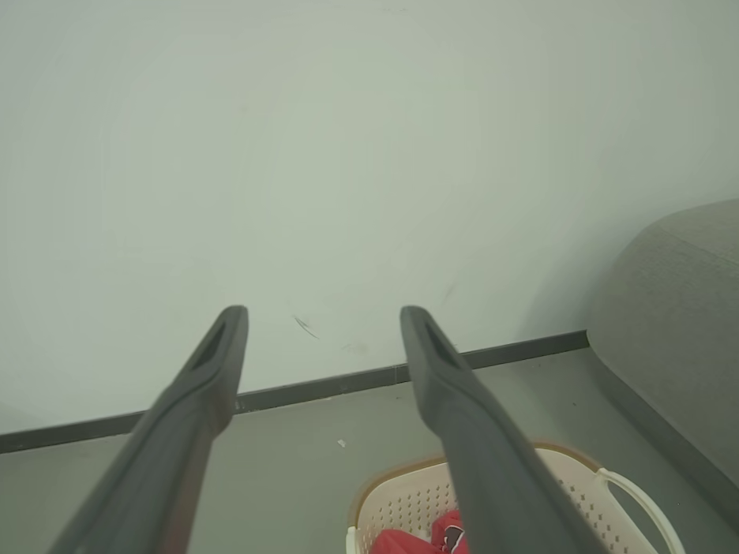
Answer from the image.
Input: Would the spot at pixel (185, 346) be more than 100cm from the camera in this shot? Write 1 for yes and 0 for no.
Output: 0
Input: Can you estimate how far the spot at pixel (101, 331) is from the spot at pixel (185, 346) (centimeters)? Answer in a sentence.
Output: The Euclidean distance from the spot at pixel (185, 346) to the spot at pixel (101, 331) measures 12.9cm.
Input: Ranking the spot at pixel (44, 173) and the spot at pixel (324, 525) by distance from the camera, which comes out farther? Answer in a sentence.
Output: From the camera's viewpoint, the farther of the spot at pixel (44, 173) and the spot at pixel (324, 525) is the spot at pixel (324, 525).
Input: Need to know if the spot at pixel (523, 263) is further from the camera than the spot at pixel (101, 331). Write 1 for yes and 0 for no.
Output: 1
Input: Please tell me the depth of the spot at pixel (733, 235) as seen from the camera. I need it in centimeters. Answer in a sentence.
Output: The spot at pixel (733, 235) has a depth from the camera of 46.4cm.
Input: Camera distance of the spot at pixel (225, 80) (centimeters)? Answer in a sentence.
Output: The image puts the spot at pixel (225, 80) at a depth of 43.6cm.
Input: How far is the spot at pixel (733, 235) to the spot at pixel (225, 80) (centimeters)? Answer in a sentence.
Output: The distance of the spot at pixel (733, 235) from the spot at pixel (225, 80) is about 62.3cm.
